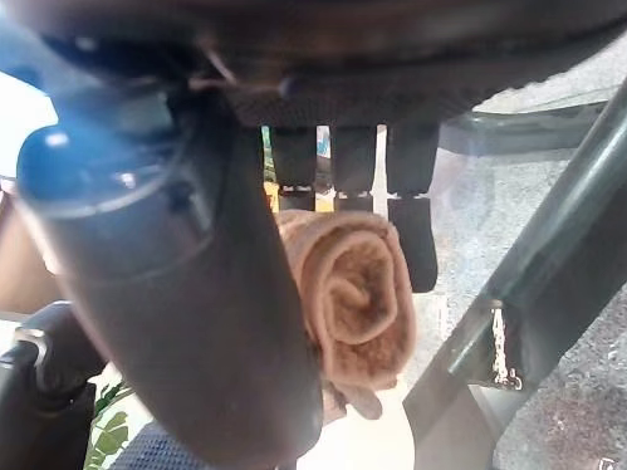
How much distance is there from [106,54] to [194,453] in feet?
0.248

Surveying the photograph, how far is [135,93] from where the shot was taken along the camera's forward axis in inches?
1.96

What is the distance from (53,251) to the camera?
5.4 cm

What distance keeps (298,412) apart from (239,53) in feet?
0.226

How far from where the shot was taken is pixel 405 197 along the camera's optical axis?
0.444 ft

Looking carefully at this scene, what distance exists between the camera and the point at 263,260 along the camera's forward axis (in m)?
0.063

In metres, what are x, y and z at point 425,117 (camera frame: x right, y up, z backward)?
(0.021, 0.022, -0.071)

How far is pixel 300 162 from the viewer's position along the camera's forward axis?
134mm

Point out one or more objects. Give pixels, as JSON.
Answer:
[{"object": "cloth", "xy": [348, 294]}]

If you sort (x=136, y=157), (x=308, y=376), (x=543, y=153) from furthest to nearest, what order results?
(x=543, y=153), (x=308, y=376), (x=136, y=157)

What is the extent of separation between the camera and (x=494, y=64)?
0.169 ft

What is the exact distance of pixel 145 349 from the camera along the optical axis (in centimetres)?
6.2

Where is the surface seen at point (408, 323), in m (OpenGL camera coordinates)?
(0.022, -0.020, -0.087)

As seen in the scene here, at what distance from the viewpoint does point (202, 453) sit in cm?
7.9

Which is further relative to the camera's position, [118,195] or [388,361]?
[388,361]

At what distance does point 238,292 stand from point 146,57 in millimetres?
36

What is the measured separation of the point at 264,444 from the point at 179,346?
0.112 feet
